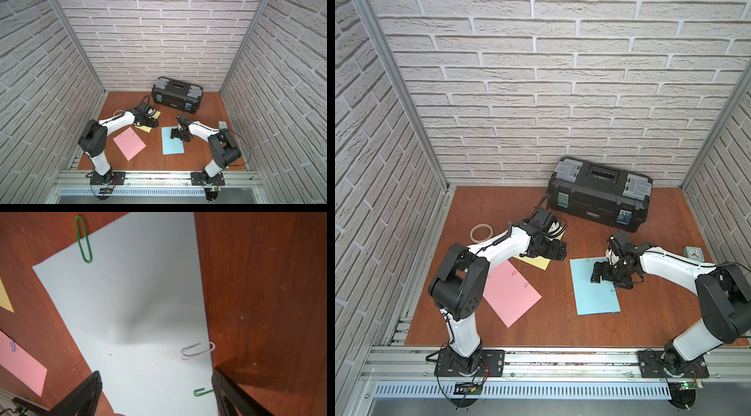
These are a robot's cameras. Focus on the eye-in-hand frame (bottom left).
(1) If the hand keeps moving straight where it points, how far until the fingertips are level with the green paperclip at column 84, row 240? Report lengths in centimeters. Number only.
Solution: 3.4
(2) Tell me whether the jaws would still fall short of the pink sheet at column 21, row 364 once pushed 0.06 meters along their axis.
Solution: Yes.
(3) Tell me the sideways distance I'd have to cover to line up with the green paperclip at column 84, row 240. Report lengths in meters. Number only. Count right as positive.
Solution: -0.055
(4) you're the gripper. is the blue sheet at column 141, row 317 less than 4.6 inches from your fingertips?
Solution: Yes.
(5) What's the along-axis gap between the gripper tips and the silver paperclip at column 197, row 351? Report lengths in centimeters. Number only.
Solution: 0.7
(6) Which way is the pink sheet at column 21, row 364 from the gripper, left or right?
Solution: left
